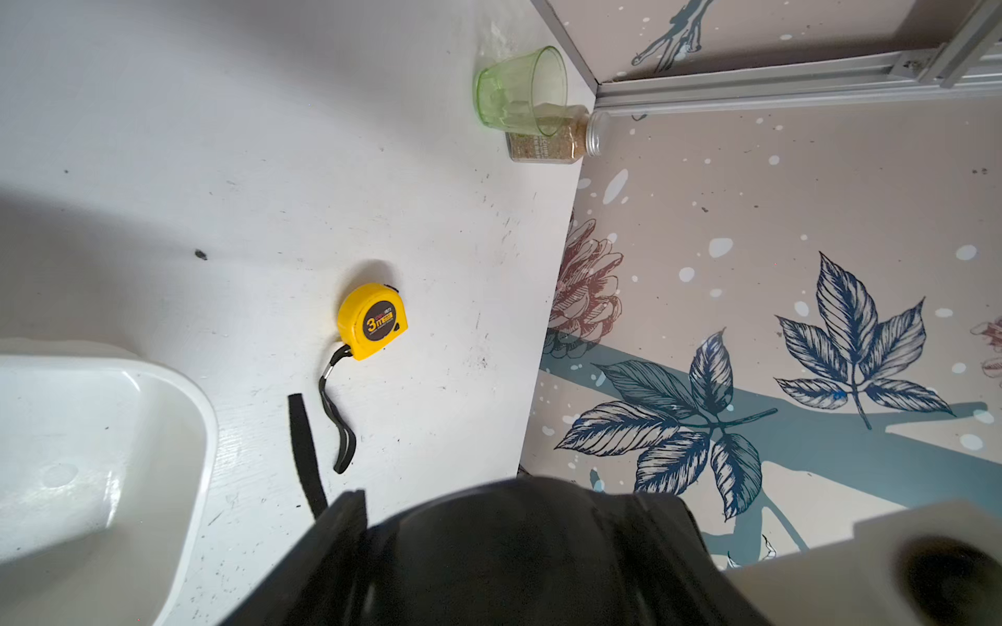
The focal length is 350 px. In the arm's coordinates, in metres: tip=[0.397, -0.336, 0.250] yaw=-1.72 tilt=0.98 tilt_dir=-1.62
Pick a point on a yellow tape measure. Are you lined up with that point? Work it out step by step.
Yellow tape measure: pixel (373, 320)
Going straight down, the gripper lands at: (183, 311)
Offset right in the picture ≈ 0.111 m
Offset up in the picture ≈ -0.039 m
Picture right, in the arm's axes = (cos(yaw), sin(yaw)) = (cos(-1.72), sin(-1.72)) = (-0.149, -0.989)
Picture up, in the arm's axes = (-sin(yaw), cos(yaw)) = (0.989, -0.149)
Move = offset right × picture right + offset up × picture up = 0.111 × (-0.149, -0.989) + (-0.039) × (0.989, -0.149) = (-0.055, -0.104) m
Goal = tip + move = (0.397, -0.336) + (-0.055, -0.104) = (0.342, -0.440) m
Distance to move = √((-0.055)² + (-0.104)²) = 0.118 m
Lined up (within 0.02 m)? 0.118 ≥ 0.02, so no
